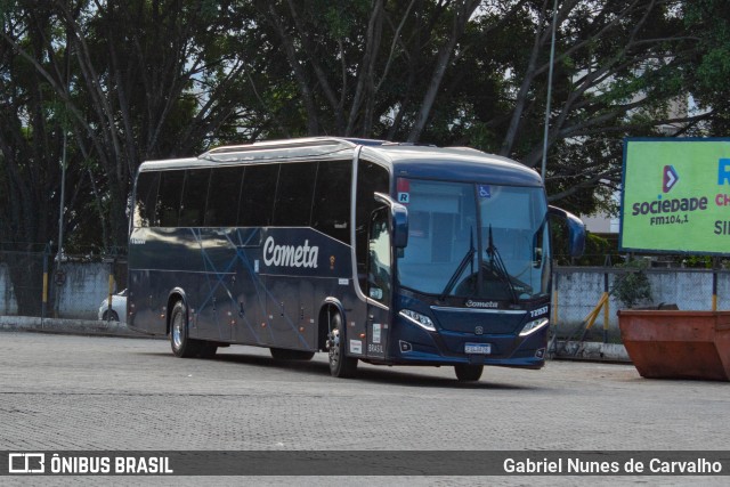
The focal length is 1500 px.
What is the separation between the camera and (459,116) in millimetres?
43688

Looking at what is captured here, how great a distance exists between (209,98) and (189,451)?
37.2m

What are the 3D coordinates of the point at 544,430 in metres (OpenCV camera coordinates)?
(1.64, 1.71, 13.70)

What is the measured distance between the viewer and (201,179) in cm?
2648

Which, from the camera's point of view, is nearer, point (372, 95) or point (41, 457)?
point (41, 457)

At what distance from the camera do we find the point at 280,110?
44031 mm

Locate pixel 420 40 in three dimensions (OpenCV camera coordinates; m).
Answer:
(1.58, -5.79, 42.75)

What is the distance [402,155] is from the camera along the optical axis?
2095 cm

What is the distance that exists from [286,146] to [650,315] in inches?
260

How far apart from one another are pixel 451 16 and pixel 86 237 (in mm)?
21667

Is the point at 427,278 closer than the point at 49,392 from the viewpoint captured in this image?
No

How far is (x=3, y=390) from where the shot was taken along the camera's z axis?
16156mm

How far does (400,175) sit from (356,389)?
3.34 meters

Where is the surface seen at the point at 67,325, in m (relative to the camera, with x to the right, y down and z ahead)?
(-8.06, 2.23, 40.66)

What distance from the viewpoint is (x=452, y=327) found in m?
20.5

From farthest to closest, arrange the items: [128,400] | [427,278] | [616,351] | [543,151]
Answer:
[543,151]
[616,351]
[427,278]
[128,400]

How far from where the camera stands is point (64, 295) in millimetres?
44188

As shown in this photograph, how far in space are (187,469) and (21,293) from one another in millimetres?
34040

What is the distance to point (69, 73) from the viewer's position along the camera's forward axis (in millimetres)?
48125

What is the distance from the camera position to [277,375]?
22.0 m

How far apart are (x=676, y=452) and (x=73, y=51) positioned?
39.0m

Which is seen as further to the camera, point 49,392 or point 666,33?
point 666,33

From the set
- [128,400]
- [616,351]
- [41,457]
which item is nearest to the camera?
[41,457]
